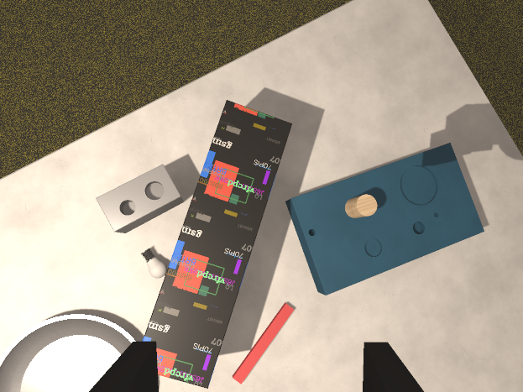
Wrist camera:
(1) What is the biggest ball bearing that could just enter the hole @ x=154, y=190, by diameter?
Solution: 1.9 cm
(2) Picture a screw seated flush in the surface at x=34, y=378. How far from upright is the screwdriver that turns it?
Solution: 0 degrees
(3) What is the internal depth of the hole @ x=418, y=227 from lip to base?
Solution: 0.8 cm
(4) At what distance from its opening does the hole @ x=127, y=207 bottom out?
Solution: 1.8 cm
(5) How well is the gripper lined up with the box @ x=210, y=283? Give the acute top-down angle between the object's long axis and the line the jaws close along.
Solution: 72 degrees
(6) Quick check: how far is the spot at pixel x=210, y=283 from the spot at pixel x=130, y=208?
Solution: 12.2 cm
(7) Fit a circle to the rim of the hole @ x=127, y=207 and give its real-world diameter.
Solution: 1.5 cm
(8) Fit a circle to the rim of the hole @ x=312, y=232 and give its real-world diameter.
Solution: 0.8 cm
